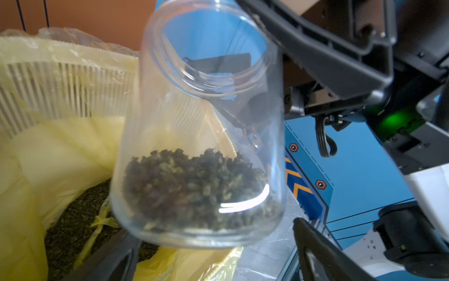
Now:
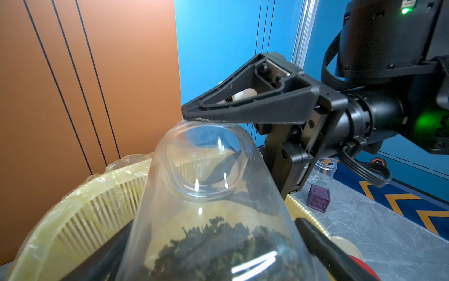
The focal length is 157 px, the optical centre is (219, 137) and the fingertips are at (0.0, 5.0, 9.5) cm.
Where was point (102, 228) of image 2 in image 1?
[23, 104]
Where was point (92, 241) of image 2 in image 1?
[6, 115]
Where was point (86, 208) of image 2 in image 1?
[1, 72]
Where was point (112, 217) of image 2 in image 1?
[39, 97]
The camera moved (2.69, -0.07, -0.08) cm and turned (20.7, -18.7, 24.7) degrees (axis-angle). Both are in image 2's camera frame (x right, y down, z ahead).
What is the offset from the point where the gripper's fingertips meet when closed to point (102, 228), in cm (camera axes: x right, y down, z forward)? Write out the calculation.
Same point in image 1: (23, 104)
Lens distortion: small
With the camera's turn undone = (23, 104) rotated by (-20.7, 18.7, -24.7) degrees = (123, 220)
Disparity in x = 123 - 102 = 21 px
Pixels from centre = 123 - 219 = -96 px
Depth = (focal length * move right - pixels from centre * move ahead) / disparity = (157 * 2.69 - (-96) * (-0.08)) / 21 = (422.33 - 7.68) / 21 = 414.65 / 21 = 19.7 cm
Right of the camera ≈ -14.7 cm
Down from the camera ≈ 10.6 cm
From the fingertips = (right, down, depth) - fingertips = (-14.7, 10.6, 19.7) - (0.0, 5.0, 9.5) = (-14.7, 5.6, 10.2) cm
Between the fingers? no
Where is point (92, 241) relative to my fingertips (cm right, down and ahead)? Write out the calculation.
Same point in image 1: (6, 115)
Lens distortion: small
With the camera's turn undone = (6, 115) rotated by (-20.7, 18.7, -24.7) degrees = (114, 234)
Disparity in x = 114 - 92 = 22 px
Pixels from centre = 114 - 219 = -105 px
Depth = (focal length * move right - pixels from centre * move ahead) / disparity = (157 * 2.69 - (-105) * (-0.08)) / 22 = (422.33 - 8.4) / 22 = 413.93 / 22 = 18.8 cm
Right of the camera ≈ -15.3 cm
Down from the camera ≈ 11.6 cm
From the fingertips = (right, down, depth) - fingertips = (-15.3, 11.6, 18.8) - (0.0, 5.0, 9.5) = (-15.3, 6.6, 9.3) cm
Between the fingers? no
